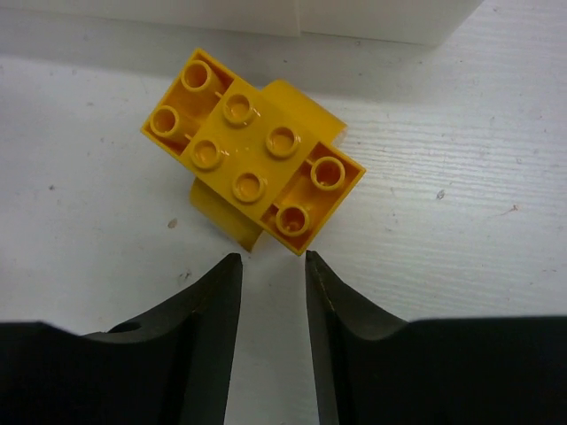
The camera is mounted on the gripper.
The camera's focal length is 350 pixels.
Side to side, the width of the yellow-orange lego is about sixty-one millimetres.
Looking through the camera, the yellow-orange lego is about one hundred millimetres away.
